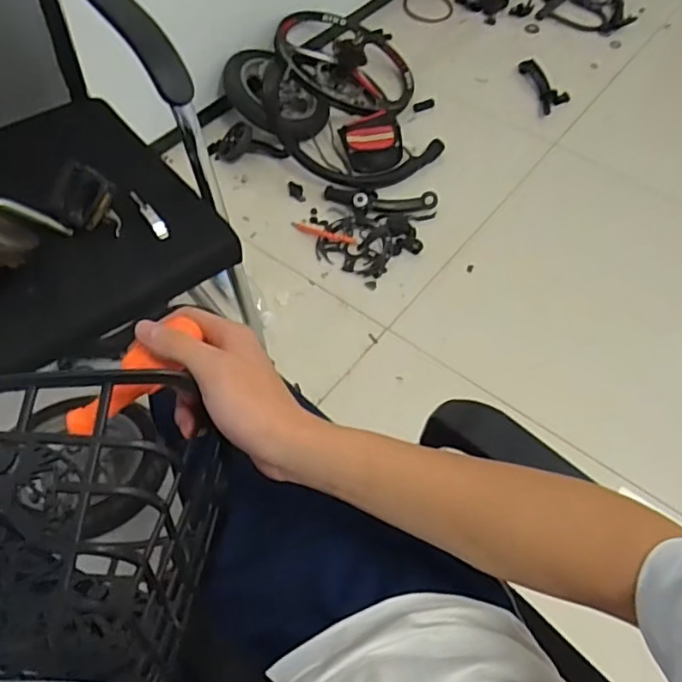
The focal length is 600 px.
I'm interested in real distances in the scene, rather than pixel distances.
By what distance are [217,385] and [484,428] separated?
0.709 feet

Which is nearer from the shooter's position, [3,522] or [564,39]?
[3,522]

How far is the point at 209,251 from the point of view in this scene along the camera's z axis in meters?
0.797

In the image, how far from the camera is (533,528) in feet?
1.080

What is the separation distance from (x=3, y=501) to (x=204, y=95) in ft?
4.711

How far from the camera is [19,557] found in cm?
29.5

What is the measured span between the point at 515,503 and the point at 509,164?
1349 millimetres

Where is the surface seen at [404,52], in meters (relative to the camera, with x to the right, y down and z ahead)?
(0.199, -0.897, 1.866)

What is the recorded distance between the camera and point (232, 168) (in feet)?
5.055

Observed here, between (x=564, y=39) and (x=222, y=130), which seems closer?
(x=222, y=130)

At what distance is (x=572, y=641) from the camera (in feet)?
1.863

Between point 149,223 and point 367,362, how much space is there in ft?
1.894

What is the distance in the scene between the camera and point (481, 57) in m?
1.822

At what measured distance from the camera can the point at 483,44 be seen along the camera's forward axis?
6.115ft

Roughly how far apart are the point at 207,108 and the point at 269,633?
1407 millimetres

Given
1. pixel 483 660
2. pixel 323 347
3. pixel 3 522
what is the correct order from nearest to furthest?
1. pixel 3 522
2. pixel 483 660
3. pixel 323 347

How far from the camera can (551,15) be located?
6.379ft

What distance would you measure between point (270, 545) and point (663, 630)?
0.915ft

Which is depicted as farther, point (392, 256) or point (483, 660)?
point (392, 256)

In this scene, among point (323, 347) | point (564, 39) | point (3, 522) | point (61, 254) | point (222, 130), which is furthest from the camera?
point (564, 39)

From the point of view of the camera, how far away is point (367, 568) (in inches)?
17.77

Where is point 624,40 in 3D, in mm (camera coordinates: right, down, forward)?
(865, -918, 1833)

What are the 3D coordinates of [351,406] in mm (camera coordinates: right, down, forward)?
(21, 130, 1188)
